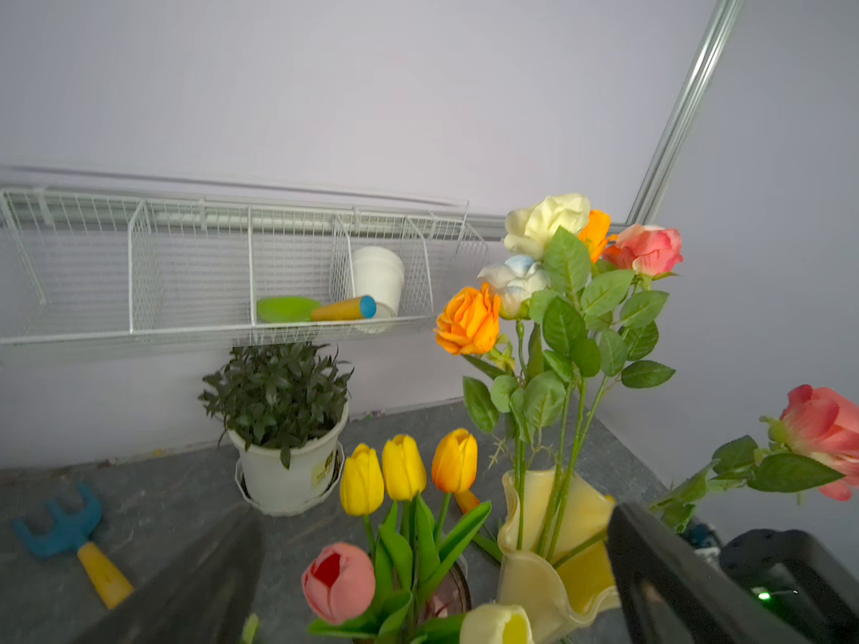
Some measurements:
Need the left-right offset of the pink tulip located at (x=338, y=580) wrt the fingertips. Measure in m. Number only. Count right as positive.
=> -0.050
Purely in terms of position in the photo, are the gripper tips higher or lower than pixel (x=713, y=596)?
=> Higher
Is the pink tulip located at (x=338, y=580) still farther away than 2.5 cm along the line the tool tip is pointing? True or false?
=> True
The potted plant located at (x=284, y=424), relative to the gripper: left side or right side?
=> left
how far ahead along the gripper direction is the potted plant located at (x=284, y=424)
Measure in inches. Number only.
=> 11.8
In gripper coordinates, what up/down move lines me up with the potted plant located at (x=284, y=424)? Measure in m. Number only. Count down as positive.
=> 0.243
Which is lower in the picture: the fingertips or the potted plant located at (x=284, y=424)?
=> The fingertips
